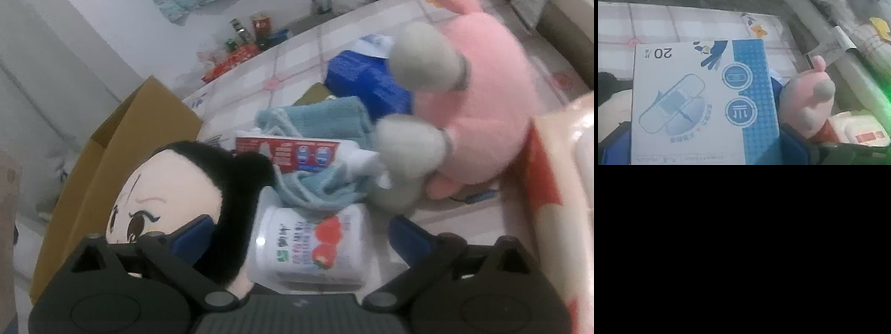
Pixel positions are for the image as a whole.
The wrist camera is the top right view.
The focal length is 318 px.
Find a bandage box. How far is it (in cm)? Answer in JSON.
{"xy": [707, 126], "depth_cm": 13.1}
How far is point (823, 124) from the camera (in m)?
0.412
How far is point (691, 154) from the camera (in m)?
0.125
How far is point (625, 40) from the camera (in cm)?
48.0
